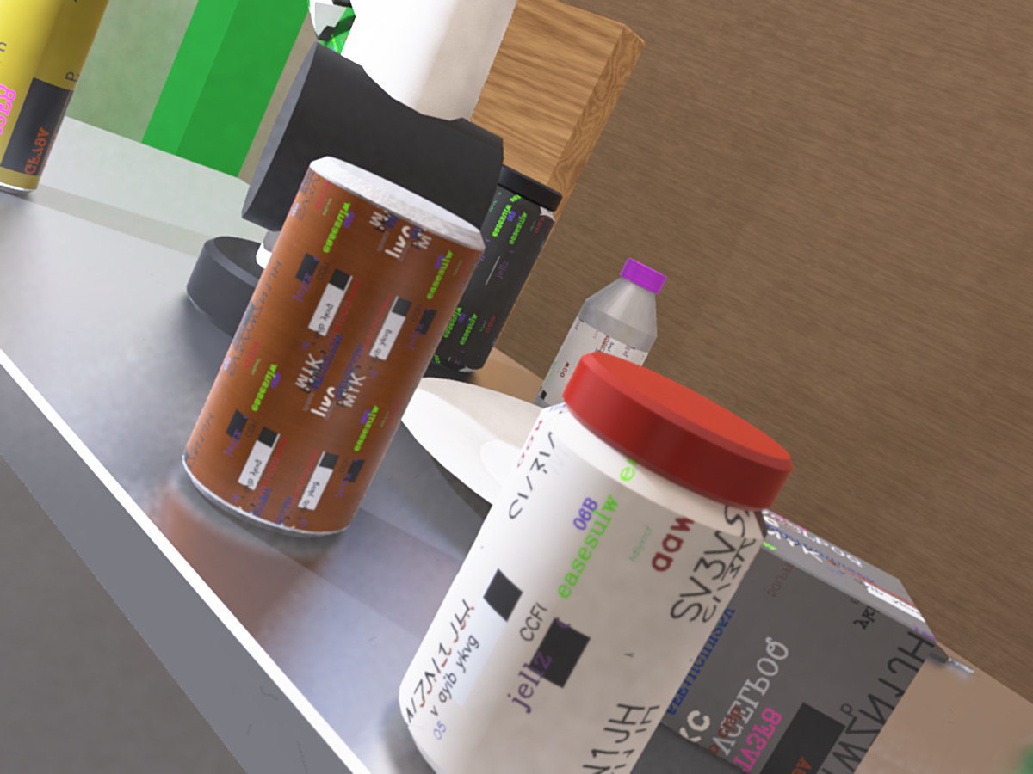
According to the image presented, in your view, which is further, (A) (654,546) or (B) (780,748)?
(B) (780,748)

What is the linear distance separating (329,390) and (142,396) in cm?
11.6

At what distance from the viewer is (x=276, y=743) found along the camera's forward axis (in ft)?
0.854

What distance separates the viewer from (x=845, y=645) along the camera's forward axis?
32.7 centimetres

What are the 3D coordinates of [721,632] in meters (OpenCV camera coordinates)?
(0.070, 0.083, 0.335)

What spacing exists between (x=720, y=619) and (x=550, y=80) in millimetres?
1653

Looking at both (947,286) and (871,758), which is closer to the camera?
(871,758)

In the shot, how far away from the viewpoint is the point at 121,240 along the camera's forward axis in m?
0.616

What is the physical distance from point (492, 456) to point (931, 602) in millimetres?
3274

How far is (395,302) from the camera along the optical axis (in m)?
0.321

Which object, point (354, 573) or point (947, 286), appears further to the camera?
point (947, 286)

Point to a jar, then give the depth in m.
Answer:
(593, 579), 0.233 m

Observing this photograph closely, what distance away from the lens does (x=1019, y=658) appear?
128.00 inches

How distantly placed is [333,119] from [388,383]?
0.767 ft

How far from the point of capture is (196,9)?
301.4 centimetres

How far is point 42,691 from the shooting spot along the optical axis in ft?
5.260

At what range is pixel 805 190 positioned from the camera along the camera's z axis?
3702 mm

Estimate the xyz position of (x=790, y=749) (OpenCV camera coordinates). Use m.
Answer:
(0.093, 0.123, 0.335)
